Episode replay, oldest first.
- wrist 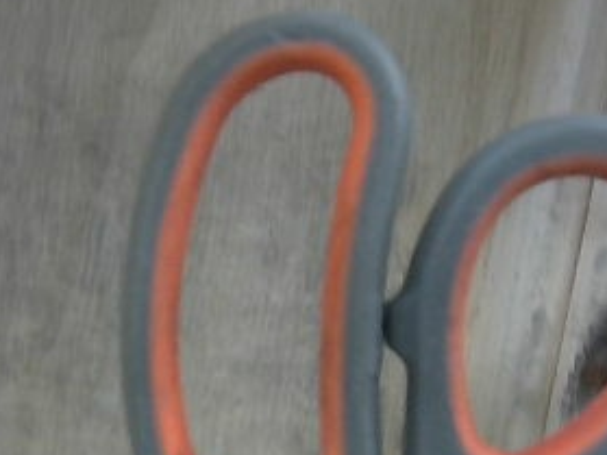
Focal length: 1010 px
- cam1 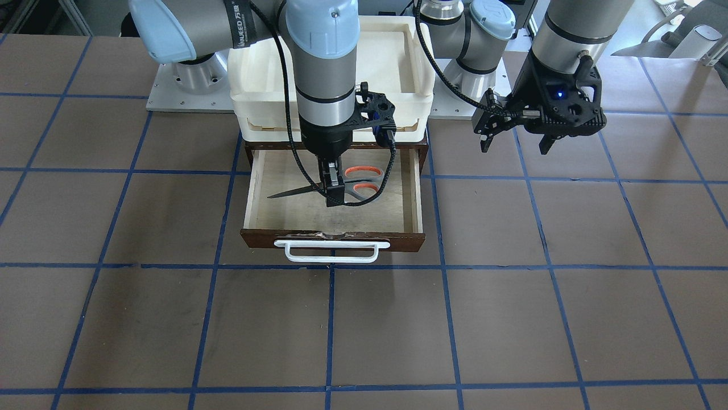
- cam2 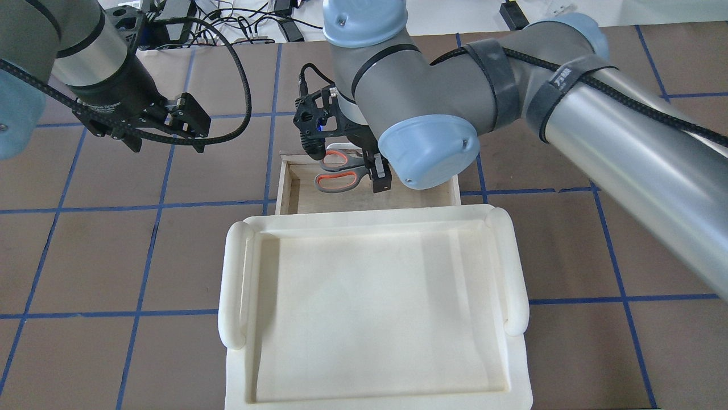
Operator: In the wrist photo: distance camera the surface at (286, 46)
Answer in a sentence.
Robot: I'd estimate 5.5 inches.
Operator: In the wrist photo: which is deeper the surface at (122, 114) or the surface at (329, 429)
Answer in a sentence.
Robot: I'd go with the surface at (122, 114).
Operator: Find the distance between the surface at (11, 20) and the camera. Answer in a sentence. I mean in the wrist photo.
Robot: The depth is 9.3 inches.
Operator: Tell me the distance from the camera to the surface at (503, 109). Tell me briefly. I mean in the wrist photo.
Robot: About 9.9 inches.
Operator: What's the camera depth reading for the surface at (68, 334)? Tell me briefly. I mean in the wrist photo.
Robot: About 9.5 inches from the camera.
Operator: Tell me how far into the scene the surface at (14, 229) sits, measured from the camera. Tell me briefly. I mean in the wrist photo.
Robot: Depth: 9.4 inches.
